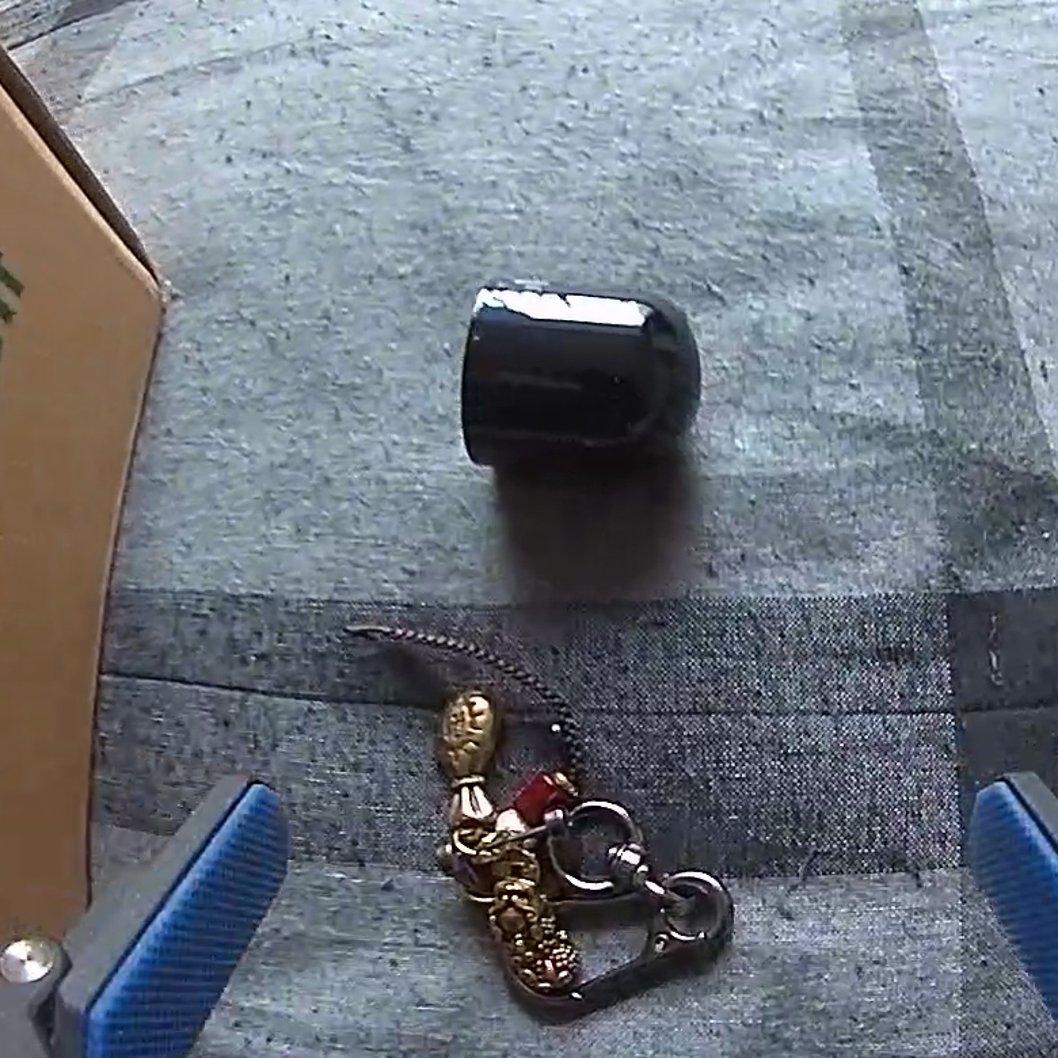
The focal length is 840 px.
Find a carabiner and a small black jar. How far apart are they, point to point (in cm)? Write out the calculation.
Carabiner: pixel (543, 860), depth ≈ 14.4 cm
Small black jar: pixel (575, 379), depth ≈ 14.5 cm
Offset across the image ≈ 8.7 cm
Depth offset = 14.5 − 14.4 = 0.1 cm
Distance = √(offset across the image² + depth offset²) = √(8.7² + 0.1²) = 8.7 cm
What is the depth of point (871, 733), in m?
0.15
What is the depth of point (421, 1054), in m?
0.13
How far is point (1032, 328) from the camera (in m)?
0.17
